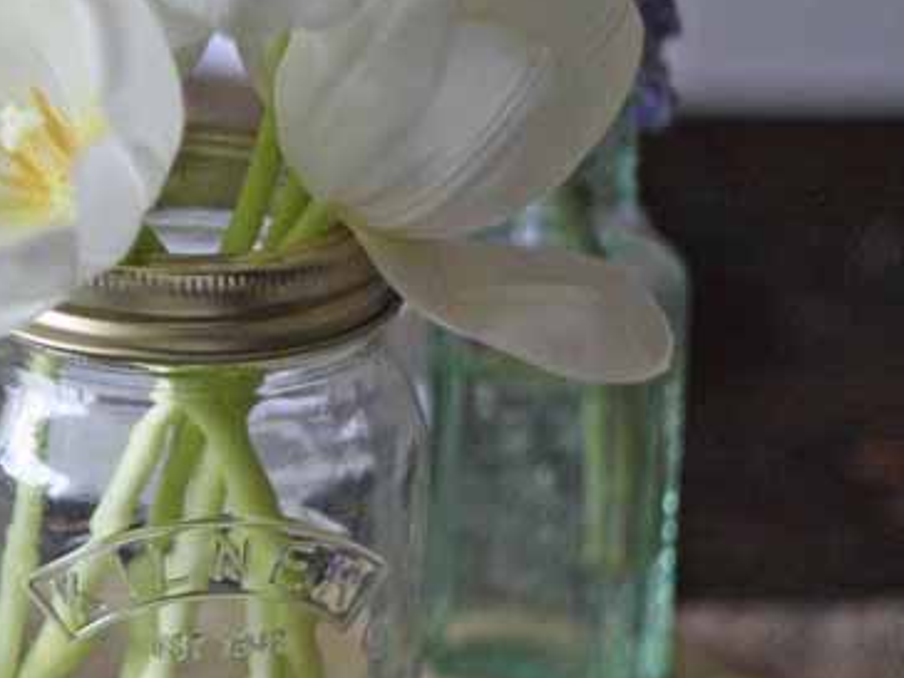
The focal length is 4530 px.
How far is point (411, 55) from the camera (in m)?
0.770
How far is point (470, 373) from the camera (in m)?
0.985
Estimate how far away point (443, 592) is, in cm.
99.3
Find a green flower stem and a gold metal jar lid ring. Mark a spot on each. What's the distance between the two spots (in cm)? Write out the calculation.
Green flower stem: pixel (266, 661), depth ≈ 84.5 cm
Gold metal jar lid ring: pixel (219, 289), depth ≈ 79.8 cm
Difference in the image plane ≈ 7.0 cm
Depth difference = 84.5 - 79.8 = 4.7 cm
Total distance = √(difference in the image plane² + depth difference²) = √(7.0² + 4.7²) = 8.4 cm
